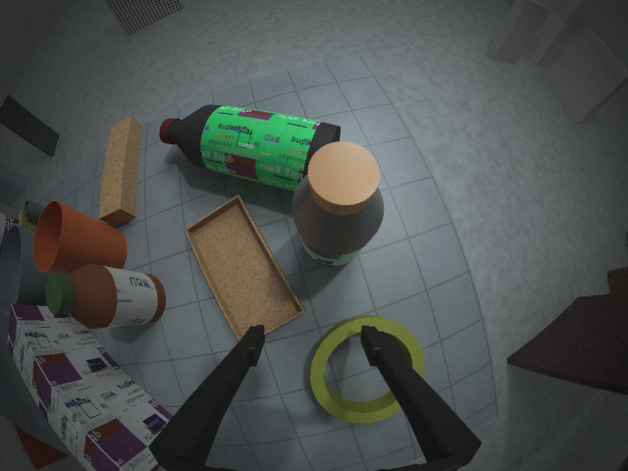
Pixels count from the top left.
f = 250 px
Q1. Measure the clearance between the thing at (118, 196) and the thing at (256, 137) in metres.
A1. 0.062

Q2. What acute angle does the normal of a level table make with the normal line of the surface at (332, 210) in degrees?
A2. 88

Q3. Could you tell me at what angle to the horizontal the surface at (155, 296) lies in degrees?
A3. 89

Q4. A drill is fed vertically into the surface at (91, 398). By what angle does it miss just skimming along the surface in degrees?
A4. 0

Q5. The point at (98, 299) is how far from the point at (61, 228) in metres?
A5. 0.141

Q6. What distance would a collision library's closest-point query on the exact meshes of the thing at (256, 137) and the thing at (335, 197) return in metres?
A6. 0.006

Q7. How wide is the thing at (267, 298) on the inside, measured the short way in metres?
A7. 0.061

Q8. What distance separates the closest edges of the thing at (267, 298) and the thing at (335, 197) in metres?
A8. 0.027

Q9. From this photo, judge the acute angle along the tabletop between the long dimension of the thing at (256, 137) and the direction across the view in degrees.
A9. 18

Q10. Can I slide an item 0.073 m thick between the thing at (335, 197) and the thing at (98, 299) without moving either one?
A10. yes

